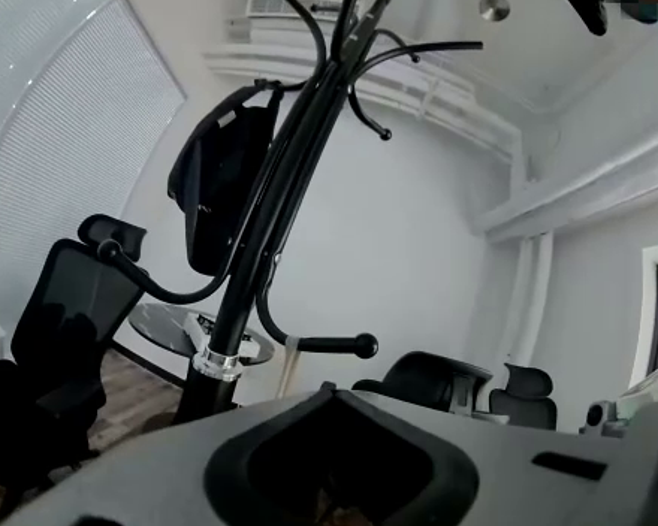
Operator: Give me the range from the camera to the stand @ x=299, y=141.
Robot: 23.3 cm.
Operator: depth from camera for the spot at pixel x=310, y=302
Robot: 158.4 cm.
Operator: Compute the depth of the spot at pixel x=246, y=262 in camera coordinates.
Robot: 21.2 cm.
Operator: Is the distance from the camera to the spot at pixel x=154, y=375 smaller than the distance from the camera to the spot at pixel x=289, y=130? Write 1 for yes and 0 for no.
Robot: 0
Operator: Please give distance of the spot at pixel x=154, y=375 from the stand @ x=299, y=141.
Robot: 212.5 cm.
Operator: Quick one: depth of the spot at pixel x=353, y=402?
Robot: 9.1 cm.
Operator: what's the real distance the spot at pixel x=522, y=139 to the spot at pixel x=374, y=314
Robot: 183.0 cm.
